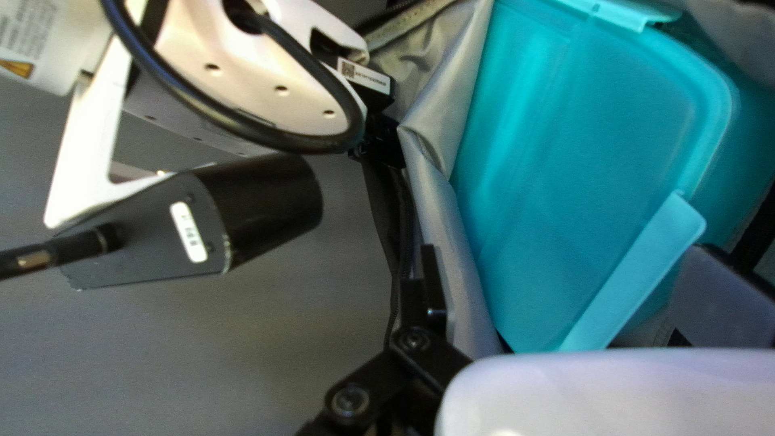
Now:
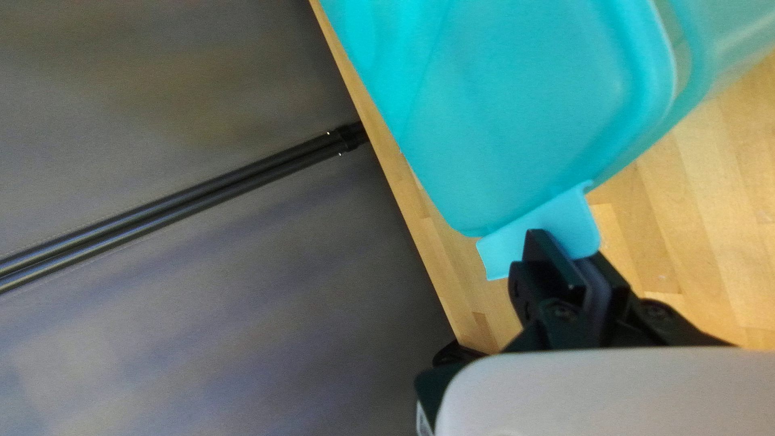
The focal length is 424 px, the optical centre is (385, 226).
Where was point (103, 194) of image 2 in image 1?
out of view
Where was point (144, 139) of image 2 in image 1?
[245, 399]
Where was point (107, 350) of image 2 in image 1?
out of view
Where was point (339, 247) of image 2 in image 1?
out of view
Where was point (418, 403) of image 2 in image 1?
on the gripper
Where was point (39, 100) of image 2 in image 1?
[163, 342]
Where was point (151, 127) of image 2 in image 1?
[256, 387]
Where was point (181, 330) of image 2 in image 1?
out of view
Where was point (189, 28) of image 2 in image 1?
[325, 287]
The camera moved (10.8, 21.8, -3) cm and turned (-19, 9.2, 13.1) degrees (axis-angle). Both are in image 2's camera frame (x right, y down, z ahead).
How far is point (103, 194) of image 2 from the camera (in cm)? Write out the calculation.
Match in image 1: out of view, so can't triangulate
Depth by eye ≈ 60.1 cm
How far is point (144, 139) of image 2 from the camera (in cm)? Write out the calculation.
Match in image 1: (245, 399)
Lens distortion: small
Without the rotation = (245, 399) rotated by (19, -9.2, -13.1) degrees = (208, 289)
Disparity in y = 289 - 139 = 150 px
Pixels from centre = 289 - 226 = 63 px
Depth = (focal length × move down - pixels from centre × move ahead) / disparity = (424 × 21.8 - 63 × (-3)) / 150 = (9243.2 - (-189)) / 150 = 9432.2 / 150 = 62.9 cm
